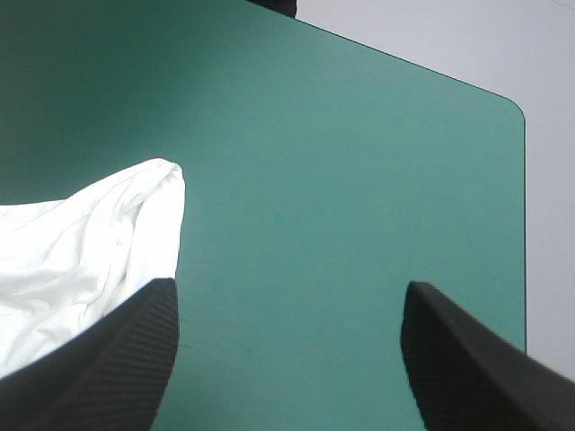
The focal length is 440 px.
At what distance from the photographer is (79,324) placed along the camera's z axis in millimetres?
387

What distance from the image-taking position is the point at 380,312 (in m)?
0.456

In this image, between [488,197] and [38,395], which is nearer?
[38,395]

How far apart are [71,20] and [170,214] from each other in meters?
0.269

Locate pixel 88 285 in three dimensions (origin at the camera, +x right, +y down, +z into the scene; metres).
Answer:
(-0.177, 0.081, 0.400)

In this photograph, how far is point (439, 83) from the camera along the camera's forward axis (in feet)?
2.019

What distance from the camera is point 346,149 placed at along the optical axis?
53.1 cm

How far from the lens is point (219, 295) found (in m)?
0.426

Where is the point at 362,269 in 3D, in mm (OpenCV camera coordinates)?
(81, 80, 471)

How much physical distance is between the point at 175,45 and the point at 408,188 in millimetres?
327

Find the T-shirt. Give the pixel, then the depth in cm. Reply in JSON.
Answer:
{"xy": [81, 242], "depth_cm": 40.7}

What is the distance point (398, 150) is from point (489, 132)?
0.144 metres

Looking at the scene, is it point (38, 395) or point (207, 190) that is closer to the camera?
point (38, 395)

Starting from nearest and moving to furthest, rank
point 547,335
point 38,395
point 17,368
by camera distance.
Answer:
1. point 38,395
2. point 17,368
3. point 547,335

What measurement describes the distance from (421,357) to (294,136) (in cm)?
42.8

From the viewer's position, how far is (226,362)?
40.3 centimetres

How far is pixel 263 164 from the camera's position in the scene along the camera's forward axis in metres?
0.497

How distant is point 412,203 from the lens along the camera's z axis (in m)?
0.521
